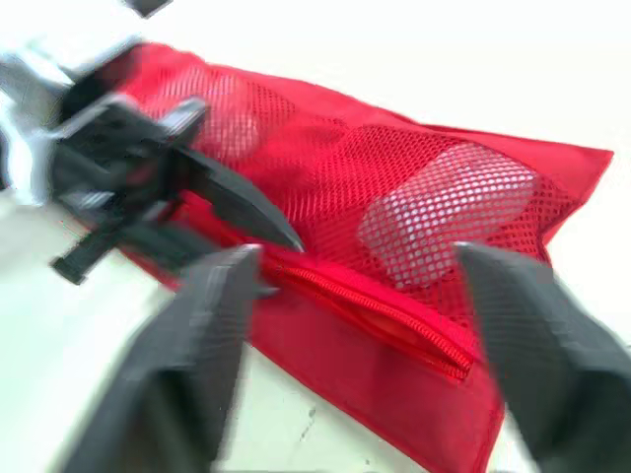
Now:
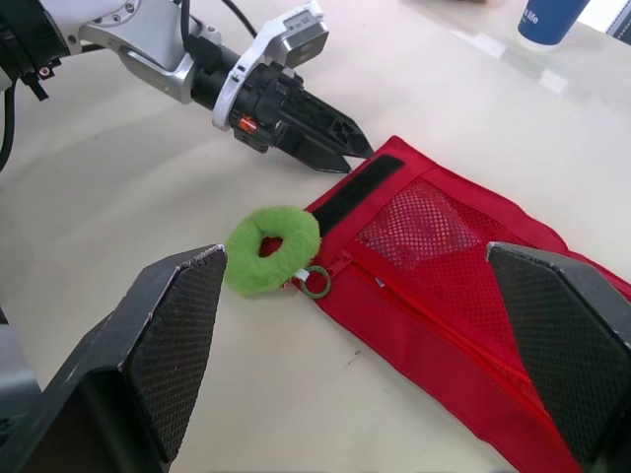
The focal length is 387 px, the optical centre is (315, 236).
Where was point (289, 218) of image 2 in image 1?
hidden
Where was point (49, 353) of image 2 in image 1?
out of view
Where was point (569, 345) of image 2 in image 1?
on the gripper
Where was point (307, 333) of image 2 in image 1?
[236, 404]
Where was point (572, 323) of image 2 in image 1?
on the gripper
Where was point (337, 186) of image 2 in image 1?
hidden
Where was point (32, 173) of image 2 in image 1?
out of view
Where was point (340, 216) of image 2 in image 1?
hidden
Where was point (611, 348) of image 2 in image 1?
on the gripper
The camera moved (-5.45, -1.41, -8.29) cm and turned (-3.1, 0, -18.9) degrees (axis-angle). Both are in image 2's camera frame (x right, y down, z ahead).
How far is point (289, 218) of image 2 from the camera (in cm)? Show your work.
Match in image 1: hidden, so can't triangulate
Depth by eye: about 28.7 cm
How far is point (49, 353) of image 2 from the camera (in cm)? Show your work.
Match in image 1: out of view, so can't triangulate
Depth by eye: about 25.0 cm
